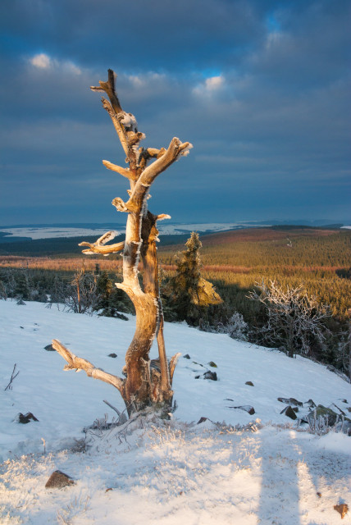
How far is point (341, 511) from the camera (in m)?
2.652
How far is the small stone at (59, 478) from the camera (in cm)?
329.9
